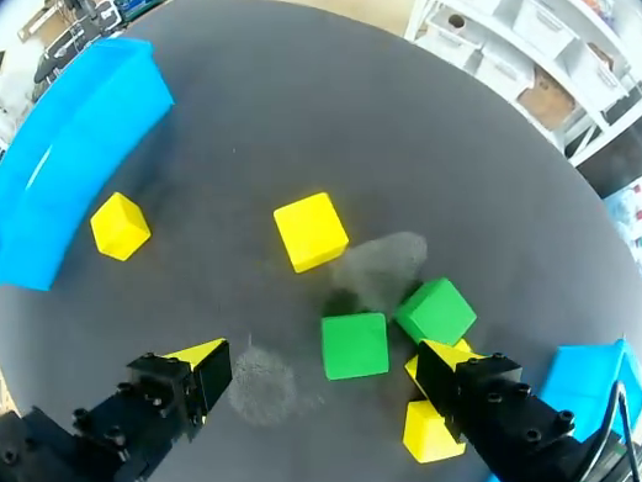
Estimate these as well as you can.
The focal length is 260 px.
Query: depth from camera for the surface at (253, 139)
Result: 17.3 centimeters
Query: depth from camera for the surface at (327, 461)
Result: 11.5 centimeters
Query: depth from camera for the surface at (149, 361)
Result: 6.7 centimeters
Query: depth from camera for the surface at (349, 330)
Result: 11.1 centimeters
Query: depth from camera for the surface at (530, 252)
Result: 15.1 centimeters
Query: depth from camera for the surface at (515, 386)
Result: 5.2 centimeters
